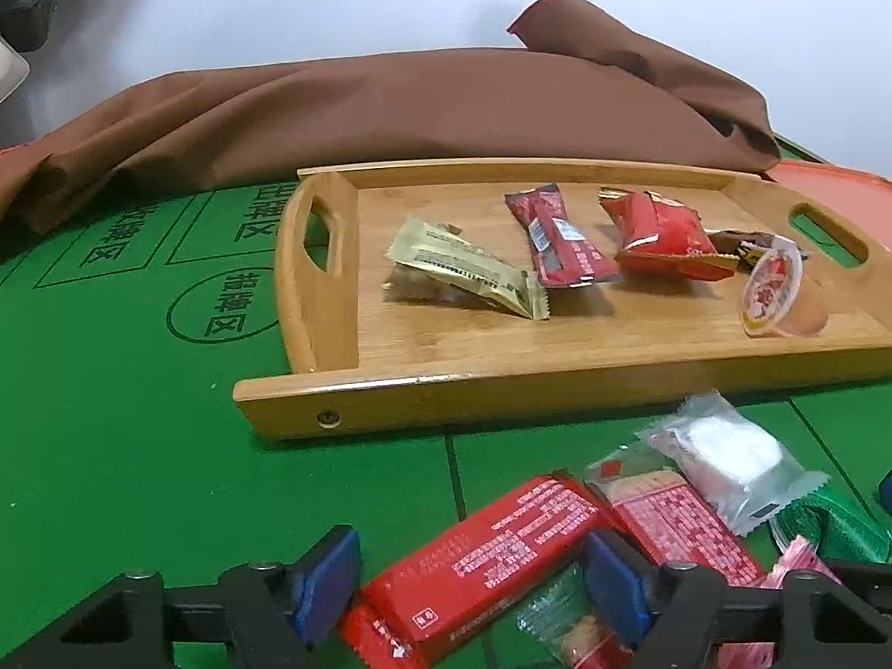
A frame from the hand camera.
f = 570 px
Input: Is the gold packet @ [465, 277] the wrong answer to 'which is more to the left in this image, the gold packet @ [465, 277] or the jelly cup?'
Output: No.
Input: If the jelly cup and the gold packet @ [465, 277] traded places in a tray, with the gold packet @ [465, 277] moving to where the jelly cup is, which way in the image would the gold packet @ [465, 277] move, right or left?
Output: Right.
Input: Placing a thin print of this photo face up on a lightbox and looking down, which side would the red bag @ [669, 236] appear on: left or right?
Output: Right.
